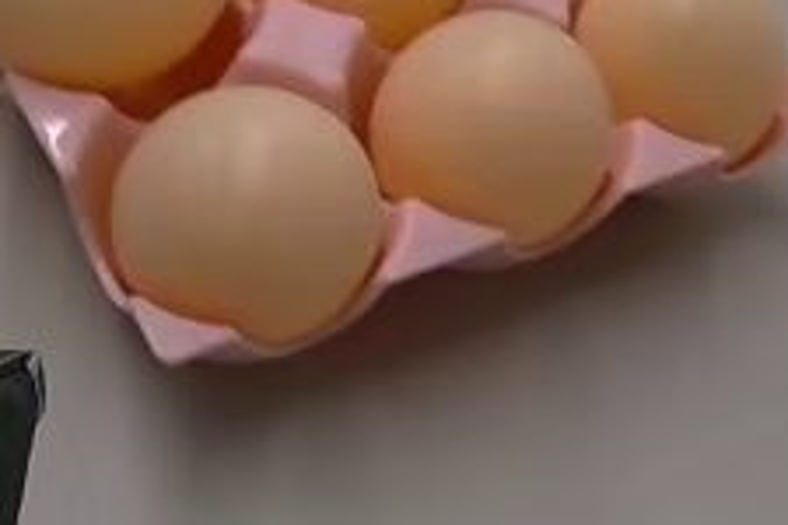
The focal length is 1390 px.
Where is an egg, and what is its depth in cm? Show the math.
Location: (246, 215)
Edges: (123, 165), (375, 253)
Apparent span = sqrt((375 - 123)^2 + (253 - 165)^2) = 267 px
True span ≈ 4.0 cm
Distance = focal length * true span / apparent span = 1390 * 4.0 / 267 = 20.8 cm
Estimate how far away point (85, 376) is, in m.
0.220
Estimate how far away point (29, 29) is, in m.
0.214
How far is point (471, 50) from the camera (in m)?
0.218
